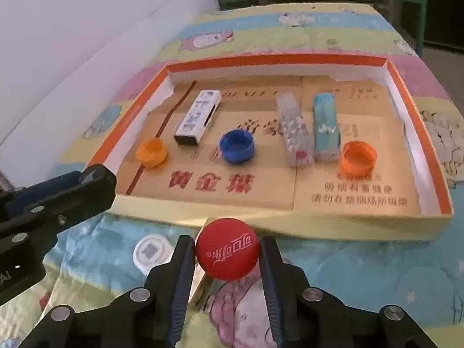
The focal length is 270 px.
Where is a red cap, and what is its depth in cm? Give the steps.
Location: (227, 247)
Edges: (213, 221), (241, 277)
Size in the image = sqrt((241 - 213)^2 + (277 - 221)^2) = 63 px
Physical size ≈ 2.8 cm
Depth = focal length * physical size / size in the image = 270 * 2.8 / 63 = 12.0 cm
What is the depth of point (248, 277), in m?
0.164
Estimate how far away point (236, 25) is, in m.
0.536
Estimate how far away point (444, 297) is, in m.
0.119
